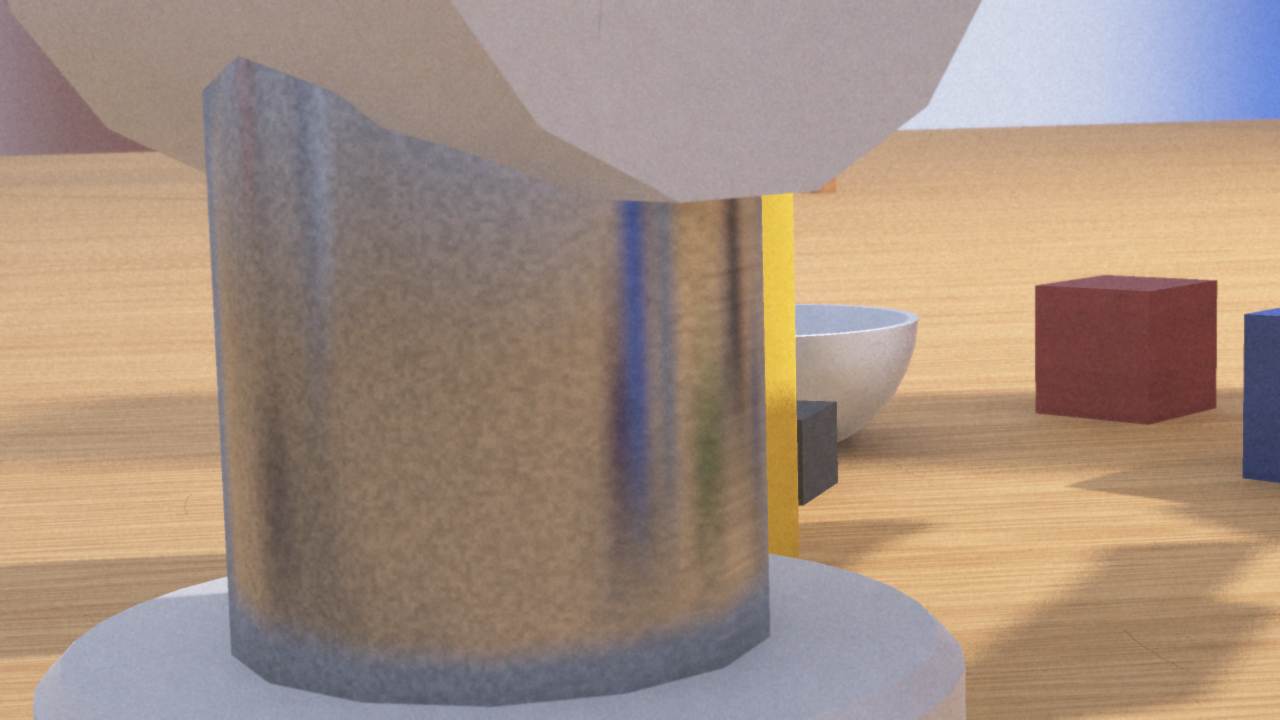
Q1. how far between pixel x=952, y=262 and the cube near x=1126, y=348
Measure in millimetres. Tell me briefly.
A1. About 648 mm, straight-line.

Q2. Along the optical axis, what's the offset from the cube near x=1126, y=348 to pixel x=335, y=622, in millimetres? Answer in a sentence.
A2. That's about -426 mm.

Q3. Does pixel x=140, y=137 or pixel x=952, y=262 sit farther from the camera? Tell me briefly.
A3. Probably pixel x=952, y=262.

